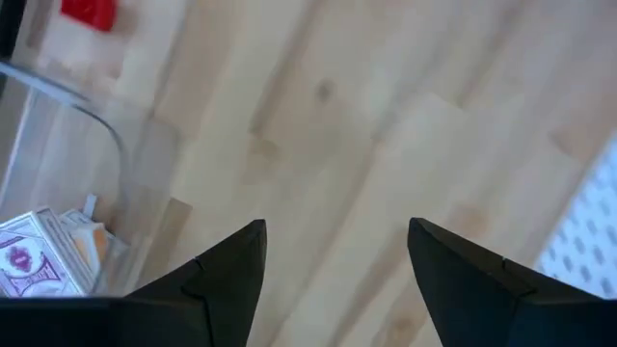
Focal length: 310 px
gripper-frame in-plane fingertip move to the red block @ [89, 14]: 8 inches to the left / 4 inches up.
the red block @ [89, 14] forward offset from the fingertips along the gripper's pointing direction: 8 inches.
